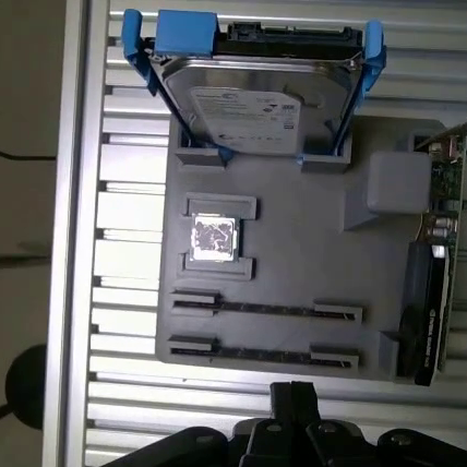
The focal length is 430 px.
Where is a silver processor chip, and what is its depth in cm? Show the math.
Location: (214, 231)
Edge pixels: (190, 237), (238, 239)
Span in pixels = sqrt((238 - 190)^2 + (239 - 237)^2) = 48 px
Real span: about 3.7 cm
Depth = focal length * real span / span in pixels = 430 * 3.7 / 48 = 33.1 cm
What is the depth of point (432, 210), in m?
0.279
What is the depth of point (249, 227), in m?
0.342
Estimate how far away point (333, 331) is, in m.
0.339
